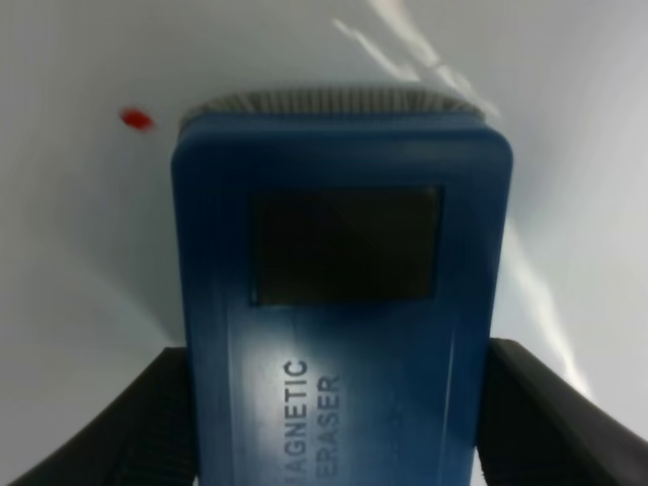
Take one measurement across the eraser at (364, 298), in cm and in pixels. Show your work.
Actual size ≈ 5.2 cm
Edge pixels: (183, 298), (492, 298)
Size in the image = 492 − 183 = 309 px
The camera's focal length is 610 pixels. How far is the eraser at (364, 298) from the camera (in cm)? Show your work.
Depth = focal length × actual size / size in the image = 610 × 5.2 / 309 = 10.3 cm
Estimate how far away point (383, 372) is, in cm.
10.9
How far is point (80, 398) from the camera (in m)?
0.131
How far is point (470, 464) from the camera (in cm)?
11.8
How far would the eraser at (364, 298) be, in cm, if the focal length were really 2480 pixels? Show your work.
Depth = focal length × actual size / size in the image = 2480 × 5.2 / 309 = 41.7 cm
